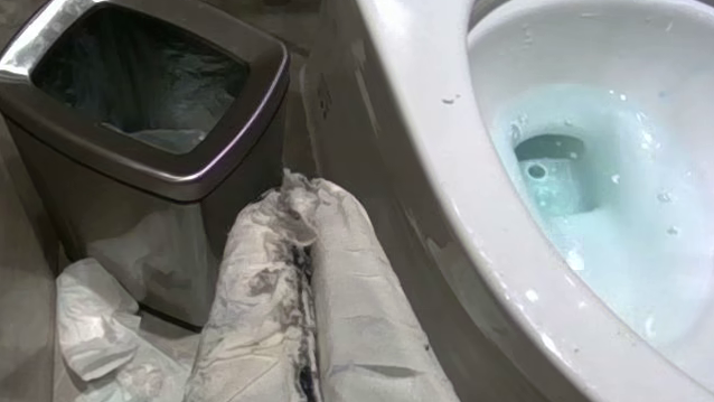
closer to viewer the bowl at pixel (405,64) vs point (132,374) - the bowl at pixel (405,64)
